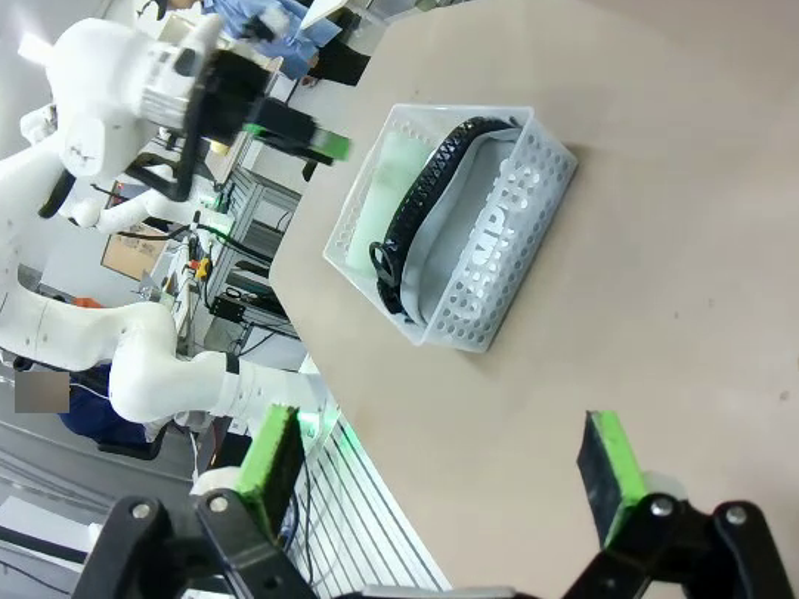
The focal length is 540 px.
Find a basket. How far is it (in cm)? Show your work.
Location: (530, 185)
Endpoints: (392, 323), (500, 106)
Span in pixels = sqrt((500 - 392)**2 + (323 - 106)**2) = 242 px
Physical span ~ 21.3 cm
Depth = focal length * physical span / span in pixels = 540 * 21.3 / 242 = 47.5 cm
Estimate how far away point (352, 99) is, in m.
1.054
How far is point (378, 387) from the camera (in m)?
0.586
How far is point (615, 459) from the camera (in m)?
0.106
